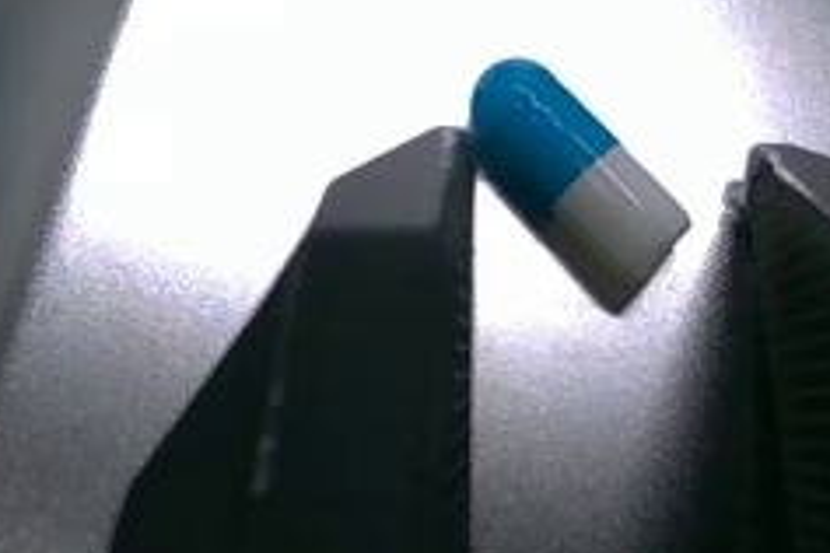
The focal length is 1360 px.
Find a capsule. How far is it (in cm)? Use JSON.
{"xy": [558, 166], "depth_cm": 10.2}
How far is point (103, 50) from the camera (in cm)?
10.2
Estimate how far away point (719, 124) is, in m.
0.107
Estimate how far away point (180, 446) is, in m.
0.069
